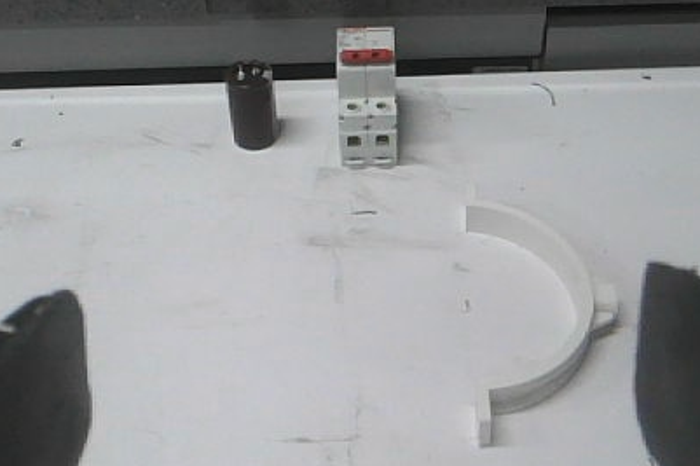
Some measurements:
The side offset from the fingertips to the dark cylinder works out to 2.7 inches to the left.
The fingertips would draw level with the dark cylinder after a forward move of 15.4 inches.
